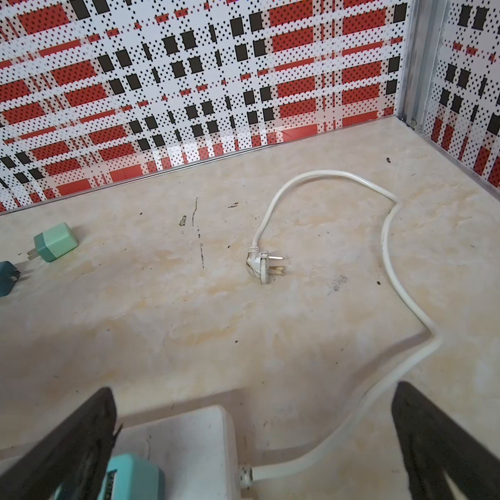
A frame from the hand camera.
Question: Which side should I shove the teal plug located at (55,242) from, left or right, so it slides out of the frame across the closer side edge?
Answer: right

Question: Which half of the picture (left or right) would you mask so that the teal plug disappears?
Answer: left

